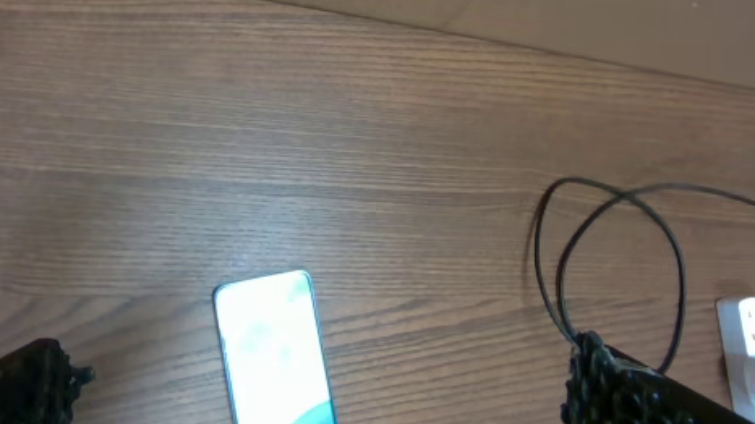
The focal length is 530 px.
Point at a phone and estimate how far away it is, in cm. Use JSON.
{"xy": [285, 423], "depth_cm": 38.9}
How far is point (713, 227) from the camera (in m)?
0.587
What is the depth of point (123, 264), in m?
0.383
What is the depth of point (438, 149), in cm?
48.9
